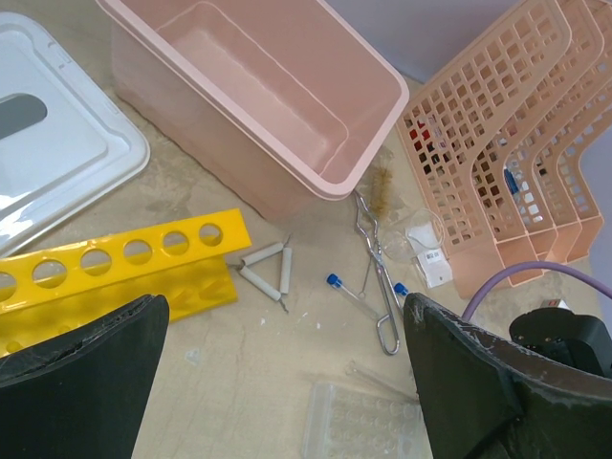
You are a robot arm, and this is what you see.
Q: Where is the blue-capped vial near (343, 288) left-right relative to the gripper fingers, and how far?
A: Right 5.6 cm
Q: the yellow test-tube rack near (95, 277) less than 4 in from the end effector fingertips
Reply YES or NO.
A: NO
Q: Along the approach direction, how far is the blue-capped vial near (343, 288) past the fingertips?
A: Roughly 21.9 cm
